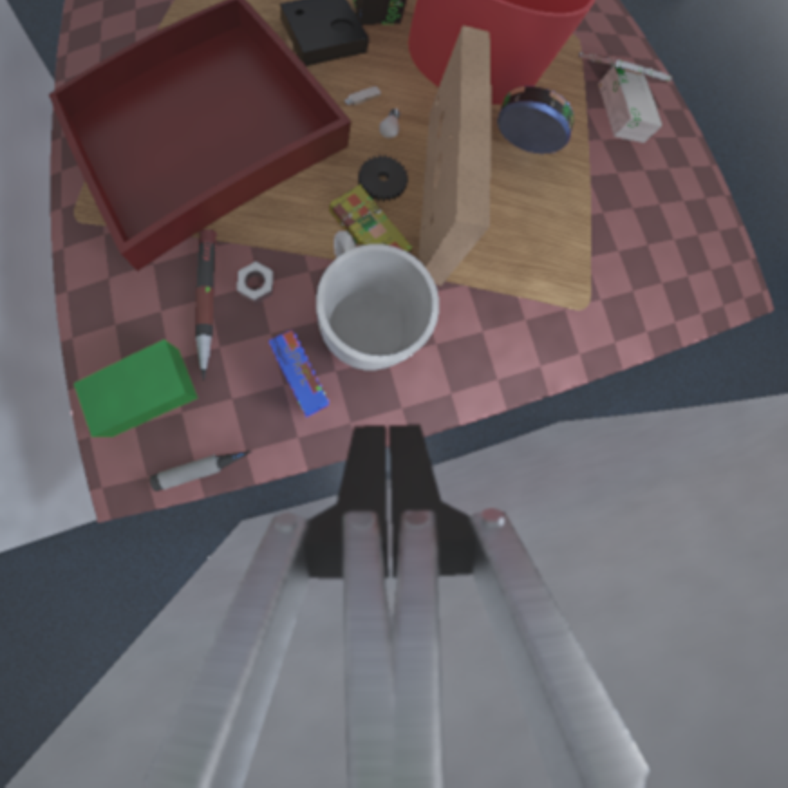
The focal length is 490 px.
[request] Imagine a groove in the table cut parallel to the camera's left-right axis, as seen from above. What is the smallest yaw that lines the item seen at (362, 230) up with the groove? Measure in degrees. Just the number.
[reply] 51
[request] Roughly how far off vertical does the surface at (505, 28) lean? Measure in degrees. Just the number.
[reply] 2
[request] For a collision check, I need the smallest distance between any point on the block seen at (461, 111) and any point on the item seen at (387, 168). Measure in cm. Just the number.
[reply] 1.8
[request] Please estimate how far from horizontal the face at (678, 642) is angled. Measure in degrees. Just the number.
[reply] 90
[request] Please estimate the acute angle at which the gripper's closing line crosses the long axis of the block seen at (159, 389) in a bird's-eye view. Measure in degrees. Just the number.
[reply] 24
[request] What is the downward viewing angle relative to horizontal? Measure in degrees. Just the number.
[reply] 80
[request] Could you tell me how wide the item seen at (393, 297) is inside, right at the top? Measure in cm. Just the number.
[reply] 8.7
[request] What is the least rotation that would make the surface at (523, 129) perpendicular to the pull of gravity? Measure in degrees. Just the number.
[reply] 90
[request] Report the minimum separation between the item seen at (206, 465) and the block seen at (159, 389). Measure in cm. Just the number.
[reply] 4.9
